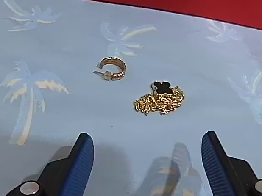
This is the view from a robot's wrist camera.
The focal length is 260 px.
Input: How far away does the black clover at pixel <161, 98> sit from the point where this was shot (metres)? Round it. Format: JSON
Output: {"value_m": 0.16}
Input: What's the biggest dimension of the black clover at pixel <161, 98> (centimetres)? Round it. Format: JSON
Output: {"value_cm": 3}
